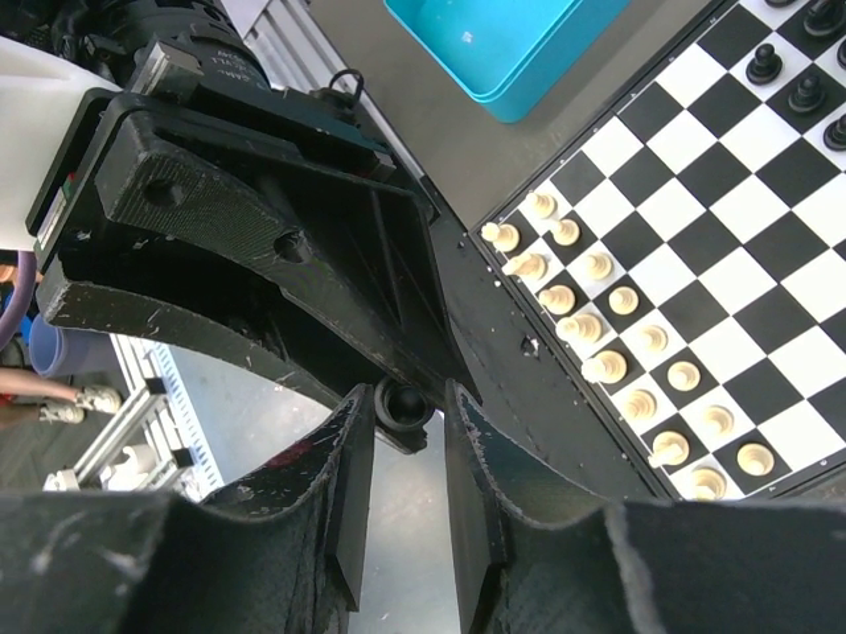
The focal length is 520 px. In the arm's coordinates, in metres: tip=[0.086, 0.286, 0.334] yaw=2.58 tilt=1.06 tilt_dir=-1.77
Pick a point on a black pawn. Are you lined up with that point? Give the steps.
Black pawn: pixel (764, 66)
Going straight down, the gripper lands at: (429, 389)
Gap right in the image ≈ 0.106 m
Gap up in the image ≈ 0.215 m
Image right, in the arm's axes = (cos(yaw), sin(yaw)) = (cos(2.58), sin(2.58)) = (-0.846, 0.533)
Image up, in the arm's axes = (-sin(yaw), cos(yaw)) = (-0.533, -0.846)
Move = gap right × image right + gap up × image up = 0.106 × (-0.846, 0.533) + 0.215 × (-0.533, -0.846) = (-0.204, -0.125) m
New position = tip + move = (0.086, 0.286) + (-0.204, -0.125) = (-0.118, 0.161) m
Length of the move = √((-0.204)² + (-0.125)²) = 0.239 m
Lined up (within 0.02 m)? 0.239 ≥ 0.02, so no
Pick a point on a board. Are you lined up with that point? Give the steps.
Board: pixel (709, 188)
Going straight down, the gripper lands at: (429, 389)
Gap right in the image ≈ 0.068 m
Gap up in the image ≈ 0.137 m
Image right, in the arm's axes = (cos(yaw), sin(yaw)) = (cos(2.58), sin(2.58)) = (-0.846, 0.533)
Image up, in the arm's axes = (-sin(yaw), cos(yaw)) = (-0.533, -0.846)
Move = gap right × image right + gap up × image up = 0.068 × (-0.846, 0.533) + 0.137 × (-0.533, -0.846) = (-0.131, -0.080) m
New position = tip + move = (0.086, 0.286) + (-0.131, -0.080) = (-0.045, 0.206) m
Length of the move = √((-0.131)² + (-0.080)²) = 0.153 m
Lined up (within 0.02 m)? 0.153 ≥ 0.02, so no
